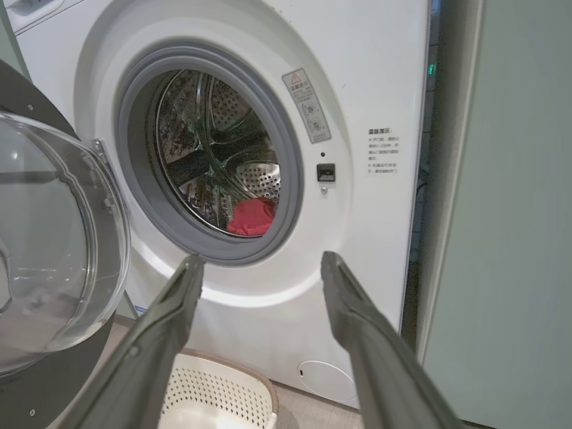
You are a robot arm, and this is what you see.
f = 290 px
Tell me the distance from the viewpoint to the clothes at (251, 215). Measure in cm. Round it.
58
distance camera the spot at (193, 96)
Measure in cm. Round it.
68
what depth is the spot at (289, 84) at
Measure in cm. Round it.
32
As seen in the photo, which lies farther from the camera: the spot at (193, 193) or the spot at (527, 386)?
spot at (193, 193)
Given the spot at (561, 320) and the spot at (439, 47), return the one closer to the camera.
spot at (439, 47)
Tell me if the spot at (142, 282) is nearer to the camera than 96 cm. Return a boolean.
true
